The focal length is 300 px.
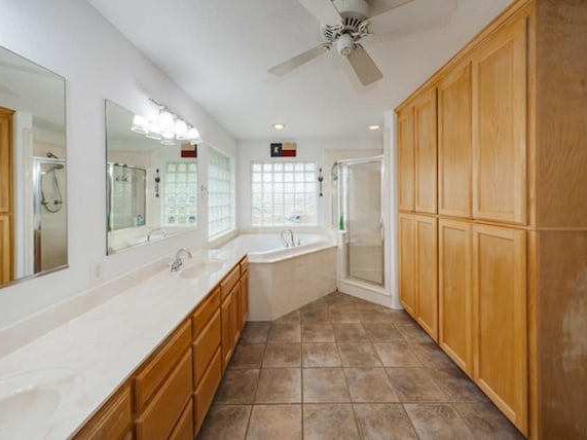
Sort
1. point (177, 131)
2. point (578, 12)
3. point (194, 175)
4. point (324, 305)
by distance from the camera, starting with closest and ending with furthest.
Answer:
point (578, 12), point (177, 131), point (194, 175), point (324, 305)

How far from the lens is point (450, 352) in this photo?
2.33m

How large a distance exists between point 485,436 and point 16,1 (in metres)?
3.07

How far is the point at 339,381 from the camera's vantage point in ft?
7.13

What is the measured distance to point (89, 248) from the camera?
158cm

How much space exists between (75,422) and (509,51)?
2395mm

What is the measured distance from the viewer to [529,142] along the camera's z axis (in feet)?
4.84

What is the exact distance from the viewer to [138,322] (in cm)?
135

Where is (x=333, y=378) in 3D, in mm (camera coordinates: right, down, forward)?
(301, 1189, 2210)

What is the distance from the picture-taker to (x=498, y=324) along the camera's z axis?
1.75 meters

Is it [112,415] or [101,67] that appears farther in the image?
[101,67]

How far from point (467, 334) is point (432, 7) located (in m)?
2.03

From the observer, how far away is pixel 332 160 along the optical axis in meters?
4.92

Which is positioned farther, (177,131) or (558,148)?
(177,131)

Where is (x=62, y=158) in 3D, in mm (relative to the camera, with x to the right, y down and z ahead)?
(-1077, -285, 1405)

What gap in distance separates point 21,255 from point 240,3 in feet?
5.11

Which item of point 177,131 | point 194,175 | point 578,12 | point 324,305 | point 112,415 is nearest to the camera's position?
point 112,415

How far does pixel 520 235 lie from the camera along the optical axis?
60.3 inches

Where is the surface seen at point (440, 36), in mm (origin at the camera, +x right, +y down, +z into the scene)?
(950, -1184, 1890)

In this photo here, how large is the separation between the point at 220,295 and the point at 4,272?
1158 mm

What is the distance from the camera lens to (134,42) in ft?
6.37

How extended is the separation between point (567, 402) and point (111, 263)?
8.38 feet

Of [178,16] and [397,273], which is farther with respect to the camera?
[397,273]
